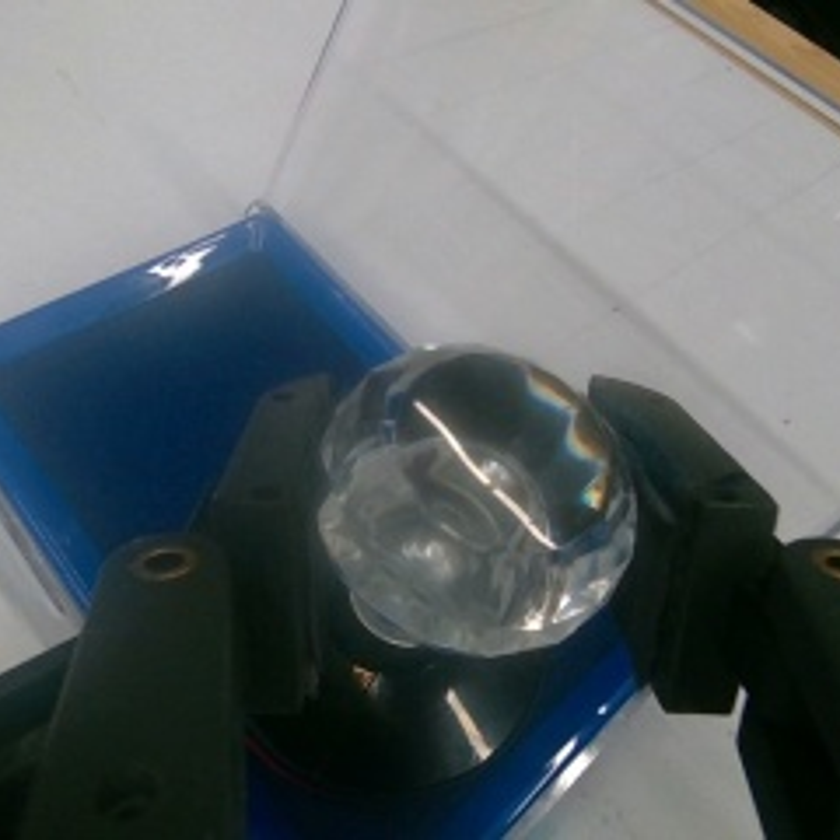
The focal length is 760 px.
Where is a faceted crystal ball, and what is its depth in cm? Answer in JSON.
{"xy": [477, 509], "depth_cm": 8.0}
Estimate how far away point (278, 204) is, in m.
0.209
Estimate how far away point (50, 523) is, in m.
0.134
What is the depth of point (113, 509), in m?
0.137
